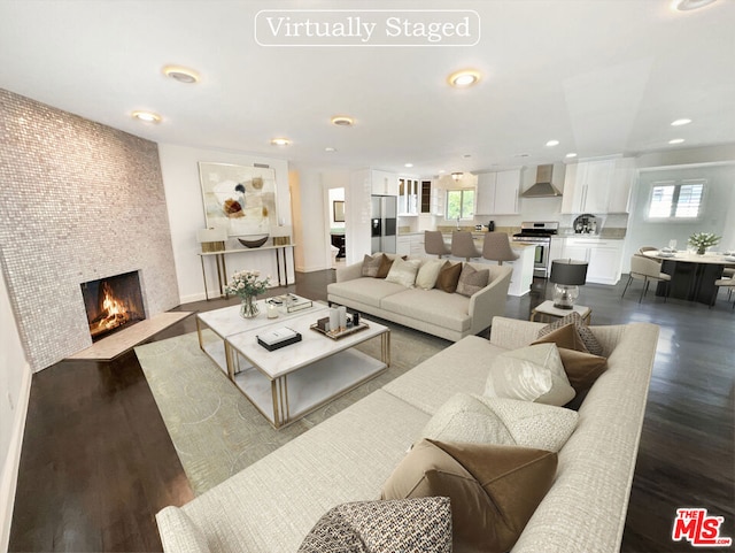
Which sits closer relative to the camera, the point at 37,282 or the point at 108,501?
the point at 108,501

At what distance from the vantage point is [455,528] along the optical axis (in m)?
0.69

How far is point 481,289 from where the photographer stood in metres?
3.22

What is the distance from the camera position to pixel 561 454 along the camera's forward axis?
2.80 feet

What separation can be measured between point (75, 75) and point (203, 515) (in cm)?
301

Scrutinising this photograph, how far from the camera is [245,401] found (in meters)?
2.21

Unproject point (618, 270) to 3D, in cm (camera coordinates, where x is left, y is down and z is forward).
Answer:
(-477, -11, 556)

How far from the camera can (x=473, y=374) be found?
1.77 metres

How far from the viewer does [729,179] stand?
17.1 ft

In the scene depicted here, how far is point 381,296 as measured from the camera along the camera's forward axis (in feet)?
11.6

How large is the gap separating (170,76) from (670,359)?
4.86 m

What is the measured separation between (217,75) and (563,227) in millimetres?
6845

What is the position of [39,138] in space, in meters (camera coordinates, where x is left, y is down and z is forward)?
(2.96, -1.25, 2.64)

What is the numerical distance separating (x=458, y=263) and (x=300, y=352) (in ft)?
7.28

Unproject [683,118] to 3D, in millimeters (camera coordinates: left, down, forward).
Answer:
(-3515, -1748, 3250)

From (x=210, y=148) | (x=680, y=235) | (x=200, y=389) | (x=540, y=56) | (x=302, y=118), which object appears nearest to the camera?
(x=540, y=56)

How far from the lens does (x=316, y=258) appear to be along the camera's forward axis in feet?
23.5

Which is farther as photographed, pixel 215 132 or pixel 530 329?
pixel 215 132

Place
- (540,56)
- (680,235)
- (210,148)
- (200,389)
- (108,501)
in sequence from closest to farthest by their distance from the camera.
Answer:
(108,501), (540,56), (200,389), (210,148), (680,235)

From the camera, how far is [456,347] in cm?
214

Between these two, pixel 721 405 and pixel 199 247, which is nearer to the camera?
pixel 721 405

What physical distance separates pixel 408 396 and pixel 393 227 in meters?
5.76

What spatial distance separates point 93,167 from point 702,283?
817 centimetres
